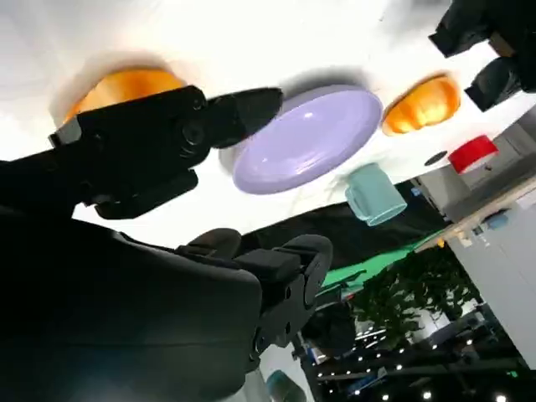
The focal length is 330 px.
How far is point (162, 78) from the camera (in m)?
0.23
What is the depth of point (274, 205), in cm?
58.8
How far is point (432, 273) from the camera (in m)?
4.21
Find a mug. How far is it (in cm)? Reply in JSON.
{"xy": [374, 200], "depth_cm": 57.3}
